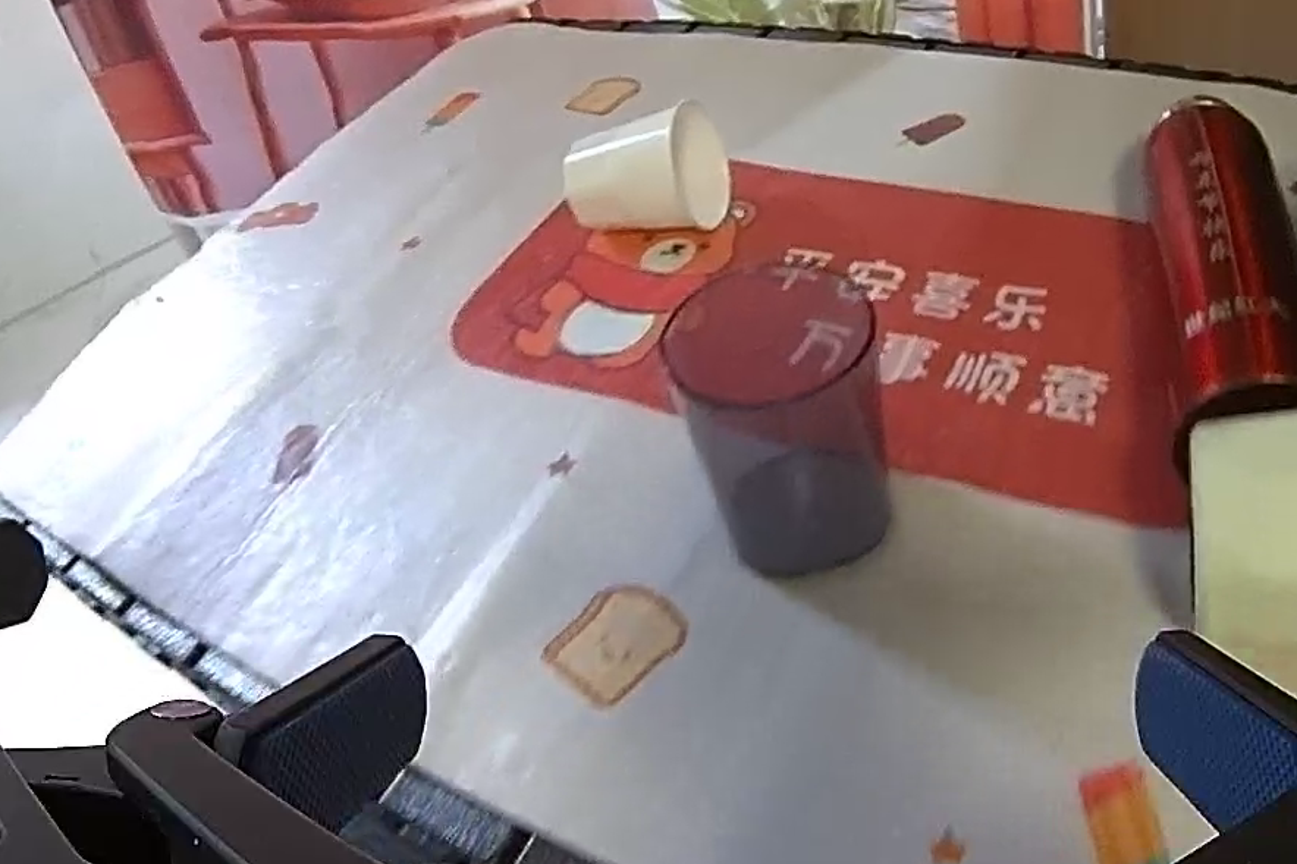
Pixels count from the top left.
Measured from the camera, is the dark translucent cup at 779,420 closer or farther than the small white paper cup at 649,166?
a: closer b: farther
a
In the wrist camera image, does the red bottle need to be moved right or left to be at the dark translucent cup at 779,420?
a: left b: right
a
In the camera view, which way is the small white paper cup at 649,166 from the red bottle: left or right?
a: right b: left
b
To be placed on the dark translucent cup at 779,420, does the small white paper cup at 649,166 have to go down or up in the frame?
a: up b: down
b
